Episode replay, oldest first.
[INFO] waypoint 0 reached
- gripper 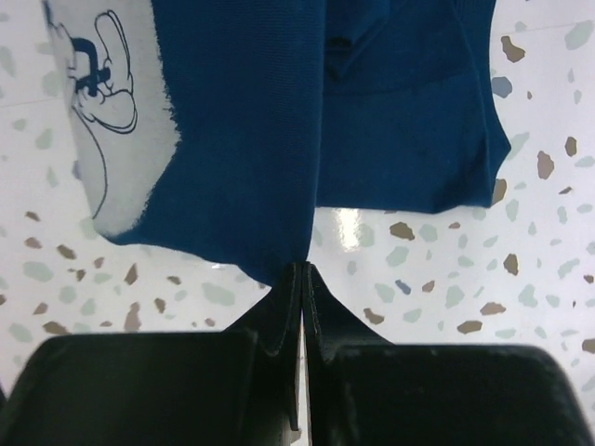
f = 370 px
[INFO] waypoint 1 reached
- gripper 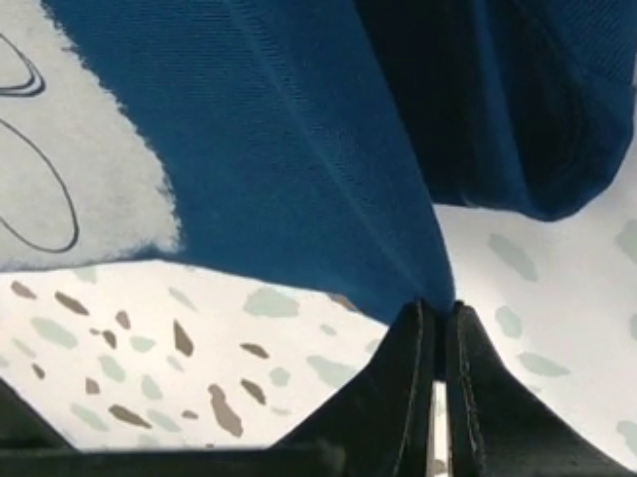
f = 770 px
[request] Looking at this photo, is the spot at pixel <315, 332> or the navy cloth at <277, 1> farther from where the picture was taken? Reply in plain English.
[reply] The spot at pixel <315, 332> is further.
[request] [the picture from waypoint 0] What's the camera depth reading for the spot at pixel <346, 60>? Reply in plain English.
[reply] Approximately 21.5 centimetres.
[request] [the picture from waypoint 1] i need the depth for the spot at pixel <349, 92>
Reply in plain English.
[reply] Looks like 13.2 centimetres.
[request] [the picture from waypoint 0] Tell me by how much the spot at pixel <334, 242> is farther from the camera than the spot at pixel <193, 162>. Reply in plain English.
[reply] Estimated 4.0 centimetres.
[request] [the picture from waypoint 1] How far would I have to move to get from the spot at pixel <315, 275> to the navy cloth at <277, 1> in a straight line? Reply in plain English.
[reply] ~9.4 centimetres
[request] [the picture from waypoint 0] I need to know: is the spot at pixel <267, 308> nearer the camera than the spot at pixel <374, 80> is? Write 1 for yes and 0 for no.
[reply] 1
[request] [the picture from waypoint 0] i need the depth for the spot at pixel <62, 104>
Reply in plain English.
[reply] Estimated at 22.7 centimetres.
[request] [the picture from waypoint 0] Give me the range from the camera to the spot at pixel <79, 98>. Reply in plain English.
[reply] It's roughly 22.1 centimetres from the lens.
